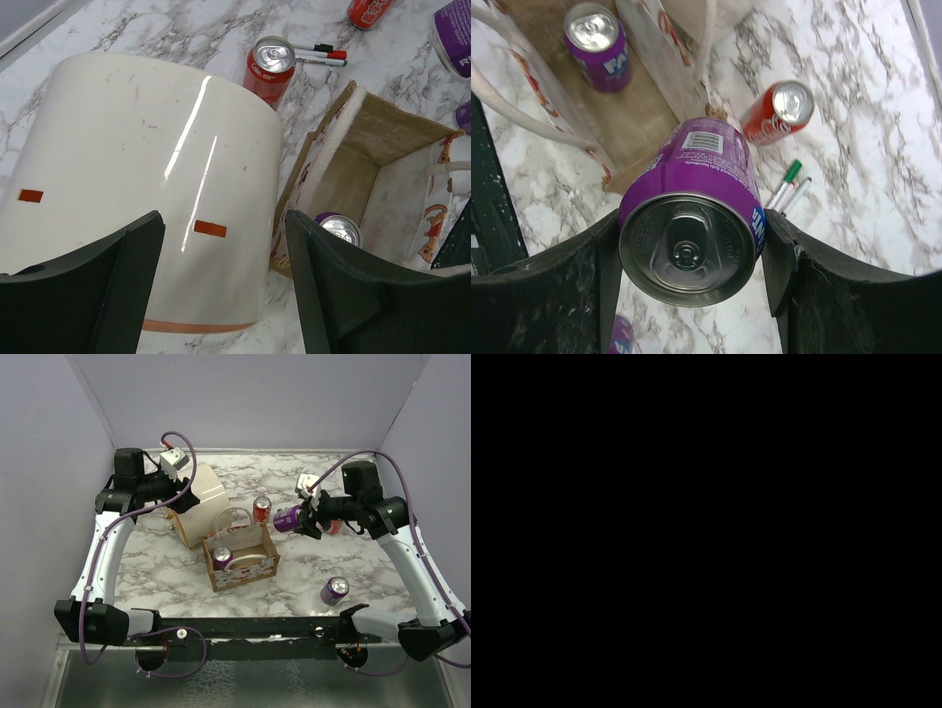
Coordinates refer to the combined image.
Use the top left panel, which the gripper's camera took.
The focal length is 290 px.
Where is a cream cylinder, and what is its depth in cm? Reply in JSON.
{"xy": [147, 163], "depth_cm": 17.9}
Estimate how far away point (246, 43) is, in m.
0.495
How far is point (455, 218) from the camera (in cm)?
45.4
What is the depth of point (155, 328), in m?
0.160
